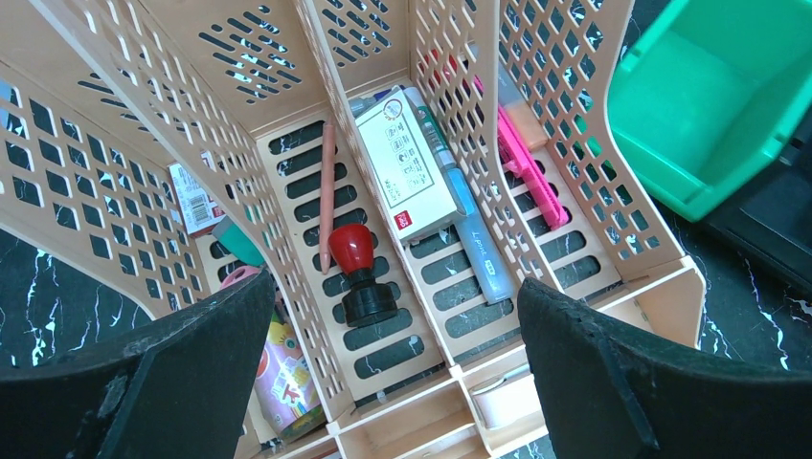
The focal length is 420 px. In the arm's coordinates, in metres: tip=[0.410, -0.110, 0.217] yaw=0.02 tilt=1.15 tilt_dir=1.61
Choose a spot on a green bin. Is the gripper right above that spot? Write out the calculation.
Green bin: pixel (711, 88)
Going straight down, the gripper lands at: (404, 320)
Error right in the picture ~ 0.284 m
Error up in the picture ~ 0.208 m
Picture right, in the arm's axes = (cos(yaw), sin(yaw)) = (cos(0.02), sin(0.02)) = (1.000, 0.020)
Picture up, in the arm's axes = (-sin(yaw), cos(yaw)) = (-0.020, 1.000)
Move = error right * picture right + error up * picture up = 0.284 * (1.000, 0.020) + 0.208 * (-0.020, 1.000) = (0.280, 0.214) m
Goal = tip + move = (0.410, -0.110) + (0.280, 0.214) = (0.690, 0.104) m
Distance to move = sqrt(0.280**2 + 0.214**2) = 0.352 m
Lined up (within 0.02 m)? 0.352 >= 0.02, so no
